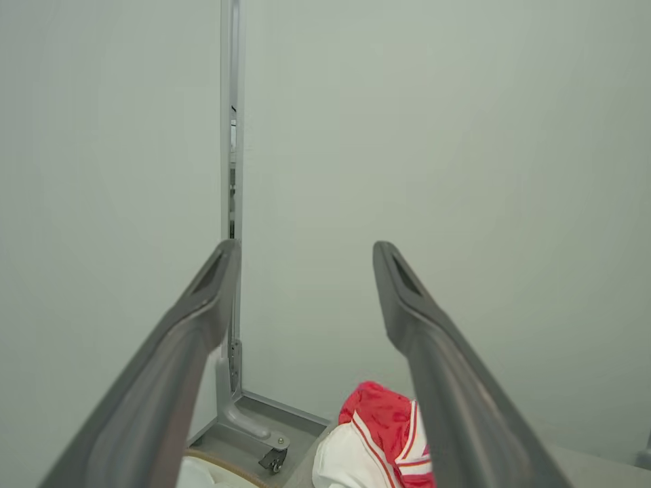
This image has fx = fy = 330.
Report the depth value at the spot at pixel column 438, row 267. Measure in cm.
76
Report the depth value at the spot at pixel column 279, row 69. Measure in cm.
81
Report the depth value at the spot at pixel column 569, row 86. Measure in cm.
61
Report the depth value at the spot at pixel column 194, row 194. Measure in cm.
69
Report the depth value at the spot at pixel column 427, row 328. Measure in cm.
8
Report the depth value at the spot at pixel column 370, row 45. Measure in cm.
72
